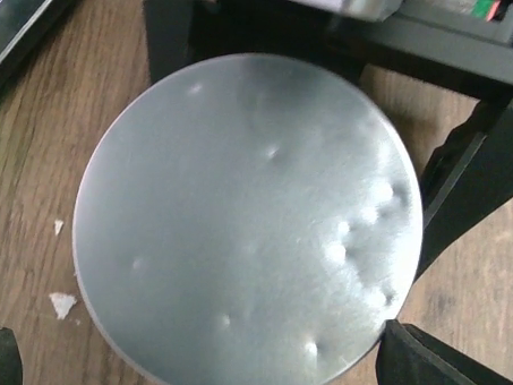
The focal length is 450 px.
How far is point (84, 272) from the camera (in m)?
0.117
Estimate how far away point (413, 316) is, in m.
0.179
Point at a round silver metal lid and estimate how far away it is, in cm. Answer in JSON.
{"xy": [248, 221], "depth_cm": 10.7}
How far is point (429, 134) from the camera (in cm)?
19.5
